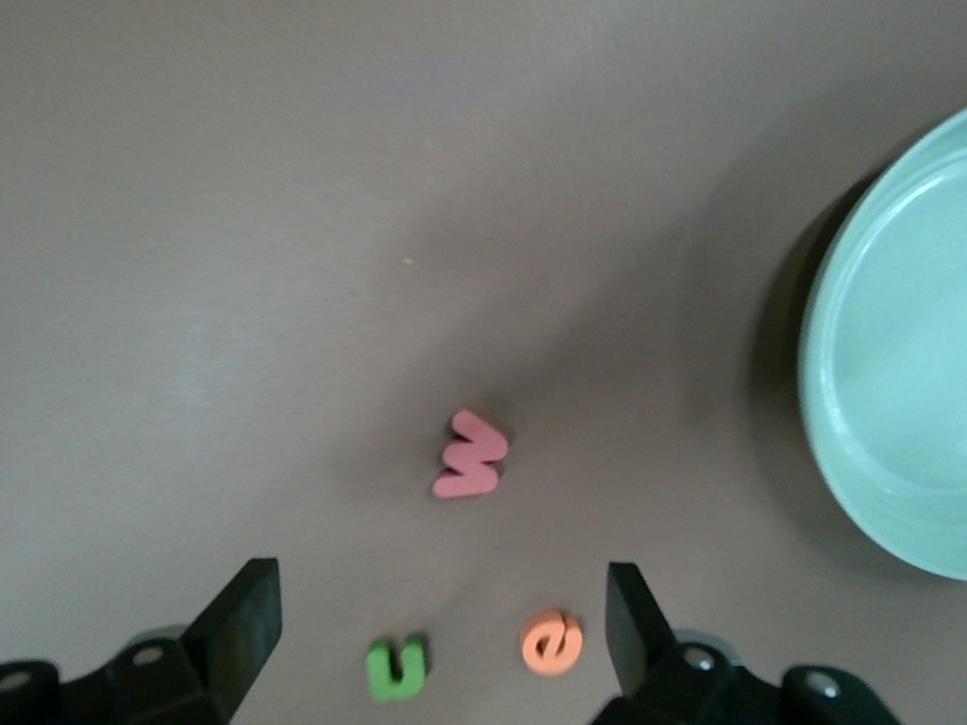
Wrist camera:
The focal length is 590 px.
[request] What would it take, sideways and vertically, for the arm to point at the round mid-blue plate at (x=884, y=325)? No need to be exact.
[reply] Right by 176 millimeters, then up by 67 millimeters
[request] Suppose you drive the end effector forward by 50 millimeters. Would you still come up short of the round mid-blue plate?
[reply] Yep
